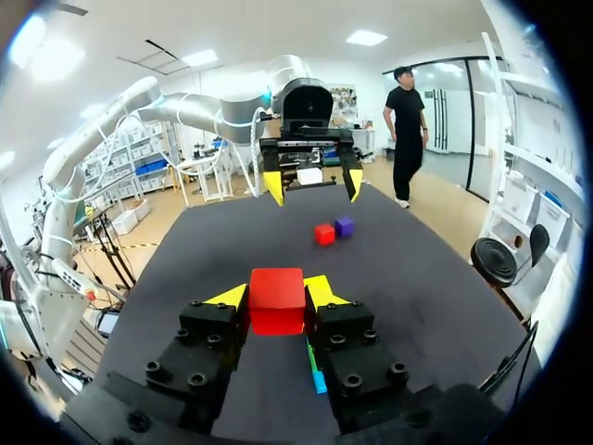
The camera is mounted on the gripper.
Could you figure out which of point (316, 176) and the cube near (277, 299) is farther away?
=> point (316, 176)
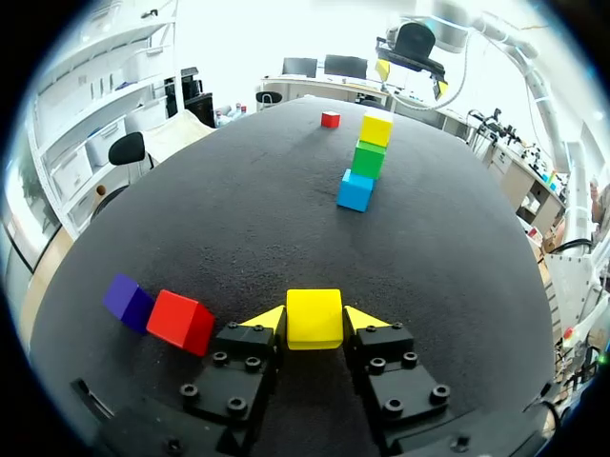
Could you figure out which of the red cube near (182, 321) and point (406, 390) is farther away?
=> red cube near (182, 321)
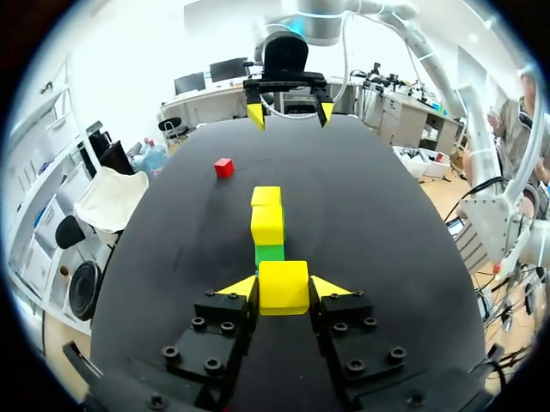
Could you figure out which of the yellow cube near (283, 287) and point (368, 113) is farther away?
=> point (368, 113)
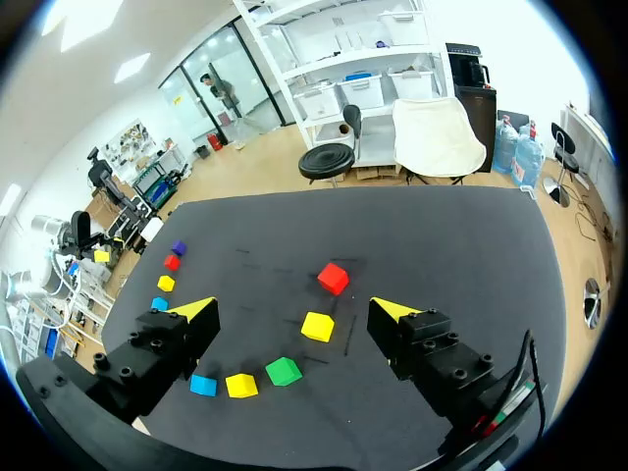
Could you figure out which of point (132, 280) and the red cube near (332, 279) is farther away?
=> point (132, 280)
